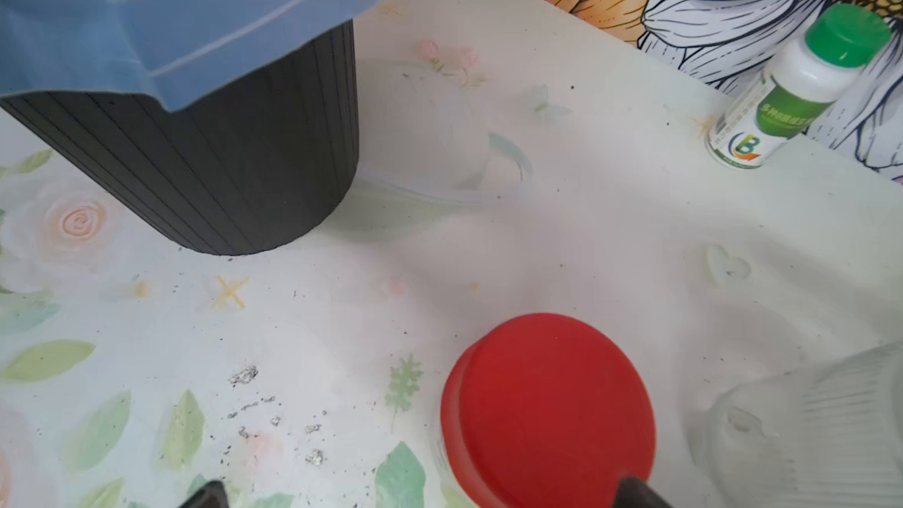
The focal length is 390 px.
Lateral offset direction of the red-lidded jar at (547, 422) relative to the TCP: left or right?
right
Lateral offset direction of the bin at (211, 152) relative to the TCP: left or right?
left
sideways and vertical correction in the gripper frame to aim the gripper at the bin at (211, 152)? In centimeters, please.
left 10.4 cm and up 5.3 cm
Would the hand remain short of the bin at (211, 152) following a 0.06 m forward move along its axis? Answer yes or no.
yes
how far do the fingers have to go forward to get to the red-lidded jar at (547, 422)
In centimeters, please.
roughly 3.1 cm
